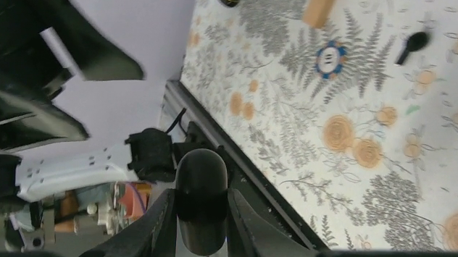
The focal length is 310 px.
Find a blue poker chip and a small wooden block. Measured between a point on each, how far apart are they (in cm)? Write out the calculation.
Blue poker chip: pixel (332, 54), depth ≈ 33.5 cm
Small wooden block: pixel (321, 15), depth ≈ 33.9 cm
Gap across the image ≈ 4.5 cm
Depth gap = 33.9 - 33.5 = 0.4 cm
Distance = sqrt(gap across the image^2 + depth gap^2) = sqrt(4.5^2 + 0.4^2) = 4.5 cm
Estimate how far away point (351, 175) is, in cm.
31.9
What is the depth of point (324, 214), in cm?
35.2
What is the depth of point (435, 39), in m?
0.24
